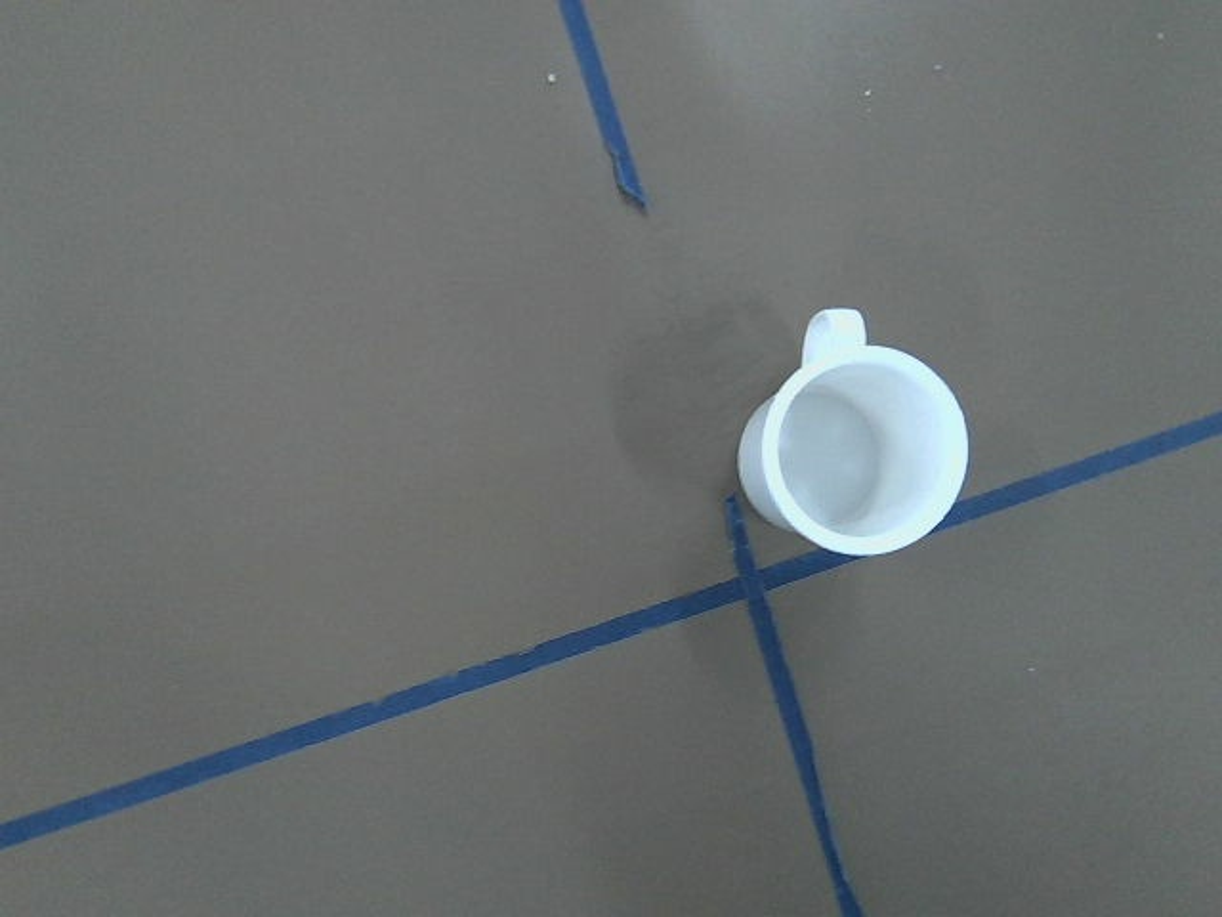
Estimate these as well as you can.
### From this photo, how wide is the cup? Report lengths in cm. Return JSON.
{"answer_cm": 8.1}

### At what distance from the camera does the cup appear? Report lengths in cm. Return JSON.
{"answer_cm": 39.8}

